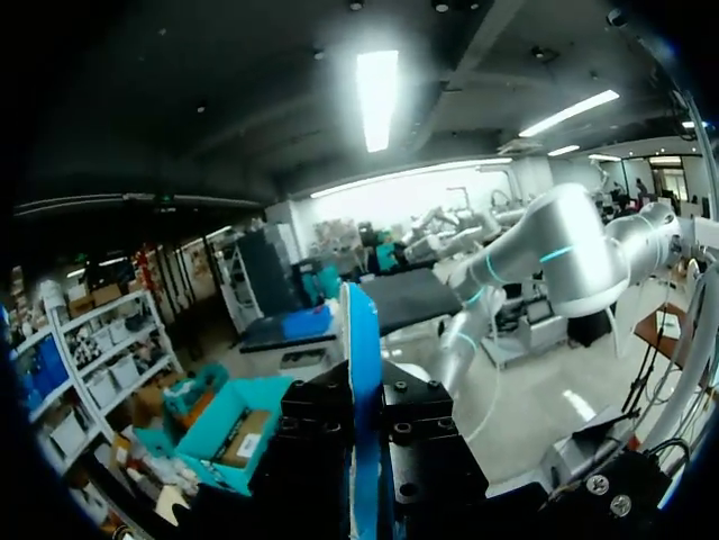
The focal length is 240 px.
The spot at pixel (483, 143) has a depth from the camera of three hundred eighty-eight centimetres.
The depth of the spot at pixel (289, 167) is four hundred seven centimetres.
The distance from the camera to the spot at pixel (251, 465) is thirty-five centimetres.
Out of the spot at pixel (425, 315) and the spot at pixel (371, 236), the one further from the camera is the spot at pixel (371, 236).
From where the picture was taken, the spot at pixel (465, 194) is about four hundred forty-three centimetres away.
In this image, the depth of the spot at pixel (224, 397) is roughly sixty-six centimetres.
The vector from the spot at pixel (483, 143) to the spot at pixel (371, 236) has a length of three hundred ten centimetres.
The segment joining the spot at pixel (425, 315) and the spot at pixel (289, 167) has a length of four hundred two centimetres.
